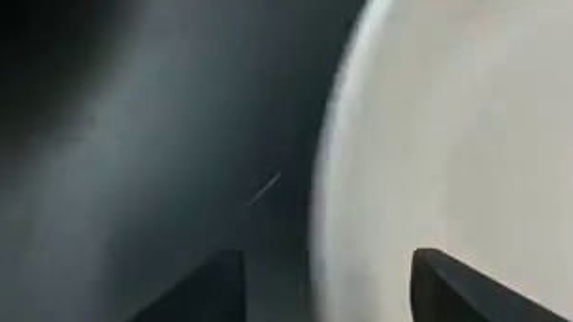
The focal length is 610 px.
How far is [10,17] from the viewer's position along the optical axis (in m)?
0.152

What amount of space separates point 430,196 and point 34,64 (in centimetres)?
10.3

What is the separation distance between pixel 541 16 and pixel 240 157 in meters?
0.080

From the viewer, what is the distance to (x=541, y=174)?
0.150 metres

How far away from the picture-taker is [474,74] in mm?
145

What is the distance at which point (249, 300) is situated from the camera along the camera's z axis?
15.8 cm

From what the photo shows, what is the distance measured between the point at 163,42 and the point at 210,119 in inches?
0.92

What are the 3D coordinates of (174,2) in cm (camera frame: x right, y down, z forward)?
(-2.9, -4.1, 15.8)

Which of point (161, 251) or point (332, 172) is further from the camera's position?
point (161, 251)

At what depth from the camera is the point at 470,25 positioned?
14.0 centimetres

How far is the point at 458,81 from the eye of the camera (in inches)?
5.67

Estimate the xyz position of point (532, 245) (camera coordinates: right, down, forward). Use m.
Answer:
(0.060, 0.021, 0.150)

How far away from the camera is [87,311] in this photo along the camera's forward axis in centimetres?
15.6

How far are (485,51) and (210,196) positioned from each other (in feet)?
0.250

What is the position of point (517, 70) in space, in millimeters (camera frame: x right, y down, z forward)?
(55, -22, 147)

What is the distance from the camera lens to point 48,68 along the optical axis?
153mm

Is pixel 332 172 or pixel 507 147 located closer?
pixel 332 172

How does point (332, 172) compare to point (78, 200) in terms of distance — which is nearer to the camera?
point (332, 172)

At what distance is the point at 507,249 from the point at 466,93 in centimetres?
4.0

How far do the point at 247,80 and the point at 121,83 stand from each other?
0.108 feet

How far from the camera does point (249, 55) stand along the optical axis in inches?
6.26
